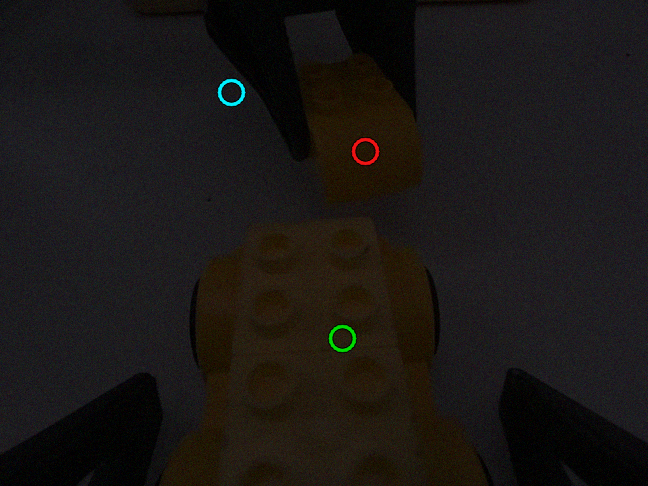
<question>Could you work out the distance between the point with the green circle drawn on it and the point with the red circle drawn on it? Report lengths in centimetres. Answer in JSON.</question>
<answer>{"value_cm": 6.4}</answer>
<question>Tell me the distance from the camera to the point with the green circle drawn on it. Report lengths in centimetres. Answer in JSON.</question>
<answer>{"value_cm": 7.5}</answer>
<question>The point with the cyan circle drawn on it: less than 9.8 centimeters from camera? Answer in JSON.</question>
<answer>{"value": false}</answer>
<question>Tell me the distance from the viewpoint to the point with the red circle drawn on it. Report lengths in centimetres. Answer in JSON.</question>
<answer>{"value_cm": 11.9}</answer>
